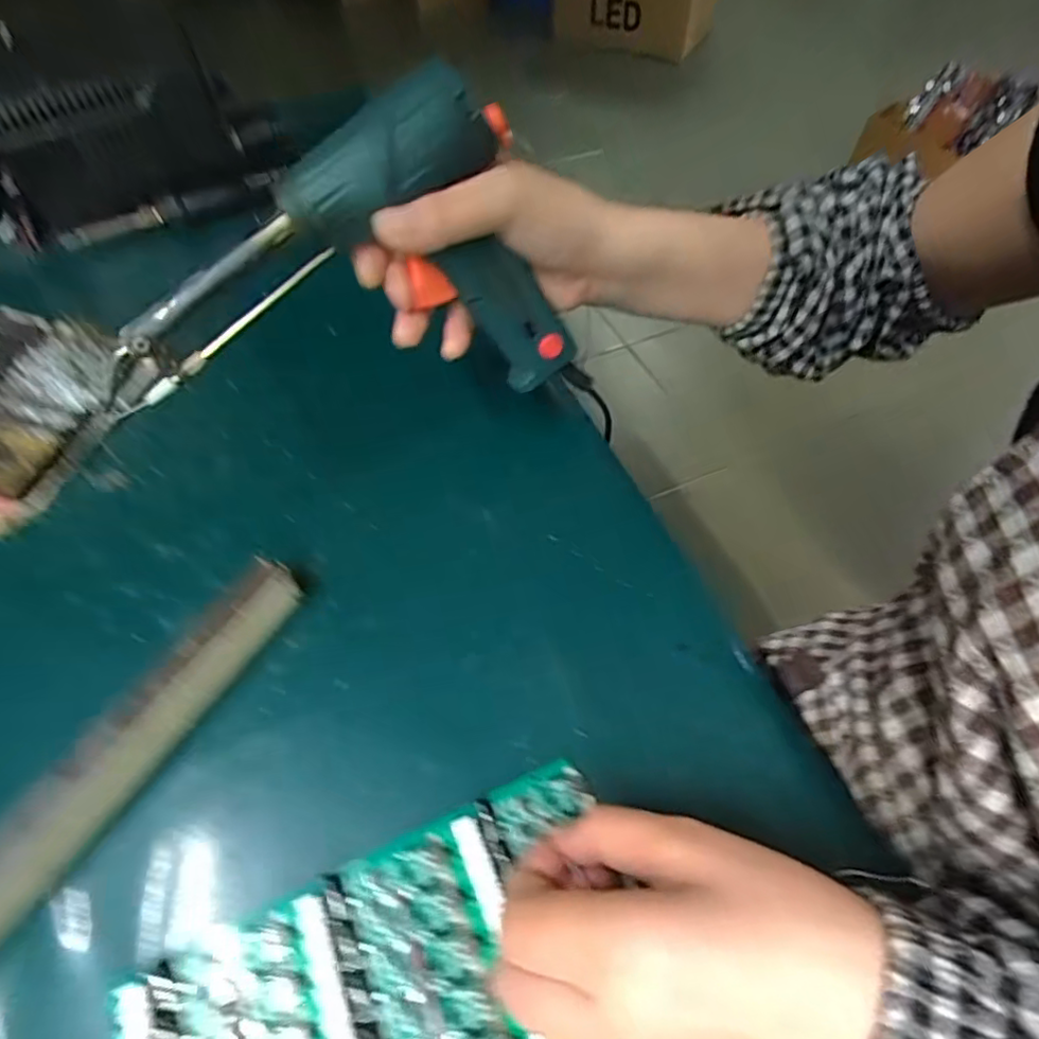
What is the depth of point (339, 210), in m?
0.254
